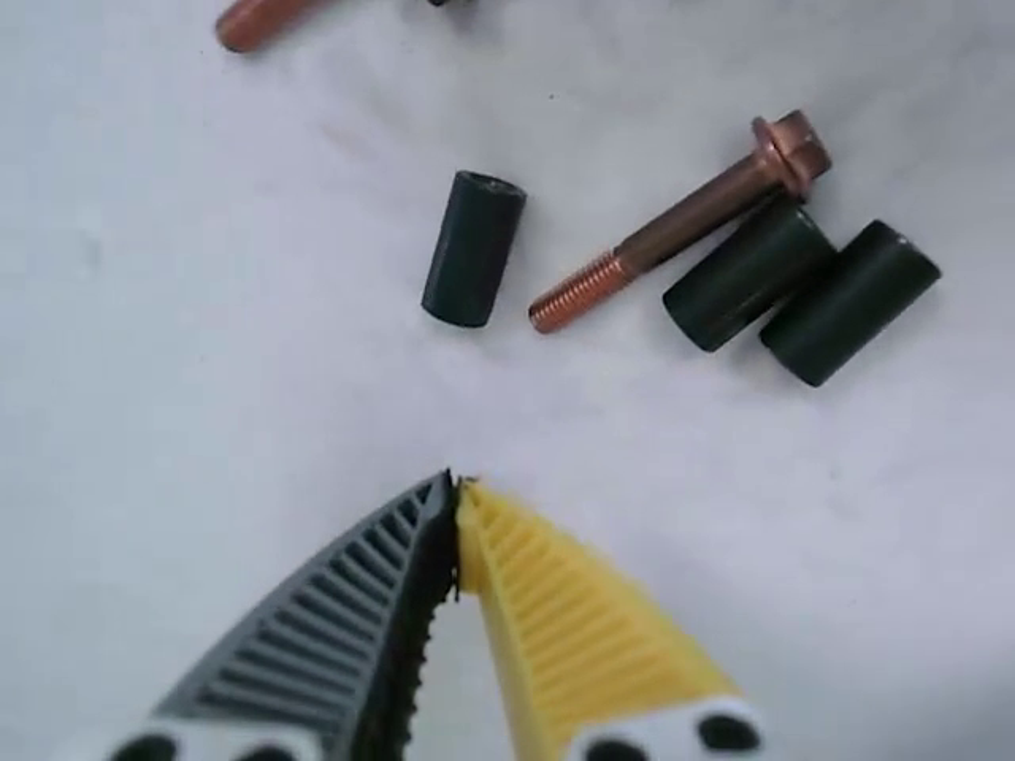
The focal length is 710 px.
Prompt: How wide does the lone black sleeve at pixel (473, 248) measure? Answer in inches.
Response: 0.7 inches

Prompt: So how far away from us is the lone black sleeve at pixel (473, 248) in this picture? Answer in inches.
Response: 6.8 inches

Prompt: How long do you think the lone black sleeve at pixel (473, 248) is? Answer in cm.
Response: 3.7 centimetres

